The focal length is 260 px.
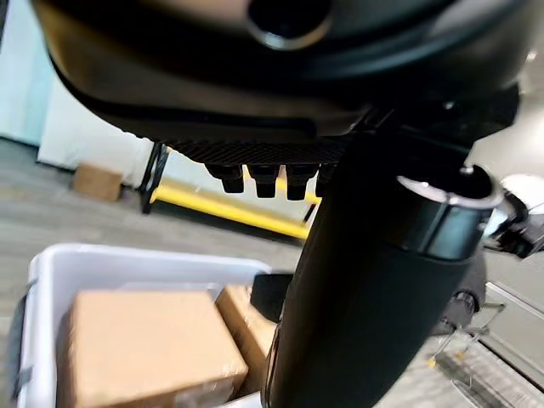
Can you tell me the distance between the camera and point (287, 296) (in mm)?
93

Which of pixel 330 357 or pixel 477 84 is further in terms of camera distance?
pixel 330 357

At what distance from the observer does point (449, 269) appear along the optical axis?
0.06m

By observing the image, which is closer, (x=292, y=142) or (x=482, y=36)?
(x=482, y=36)

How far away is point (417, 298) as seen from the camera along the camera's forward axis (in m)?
0.06

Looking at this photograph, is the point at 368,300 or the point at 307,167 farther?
the point at 307,167

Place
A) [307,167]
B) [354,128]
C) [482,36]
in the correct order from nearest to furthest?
[482,36], [354,128], [307,167]

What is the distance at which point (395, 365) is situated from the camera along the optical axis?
71 millimetres

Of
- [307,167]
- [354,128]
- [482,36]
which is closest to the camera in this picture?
[482,36]

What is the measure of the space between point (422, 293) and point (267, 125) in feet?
0.18

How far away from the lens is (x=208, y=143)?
7.2 centimetres

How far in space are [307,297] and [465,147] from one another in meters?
0.06

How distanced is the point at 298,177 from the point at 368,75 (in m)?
0.08

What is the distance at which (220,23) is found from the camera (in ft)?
0.15

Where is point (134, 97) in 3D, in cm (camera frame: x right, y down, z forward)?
(-3.2, -2.6, 5.6)

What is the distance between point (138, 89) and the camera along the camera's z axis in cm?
5.5

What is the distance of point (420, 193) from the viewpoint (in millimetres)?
56

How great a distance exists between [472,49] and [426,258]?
0.137 ft

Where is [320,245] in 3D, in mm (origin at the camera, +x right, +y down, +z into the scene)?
(10, 8, 73)

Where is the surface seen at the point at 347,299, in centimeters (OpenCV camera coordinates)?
(1.6, 2.2, 6.7)

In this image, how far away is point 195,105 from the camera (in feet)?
0.19

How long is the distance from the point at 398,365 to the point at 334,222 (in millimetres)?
43
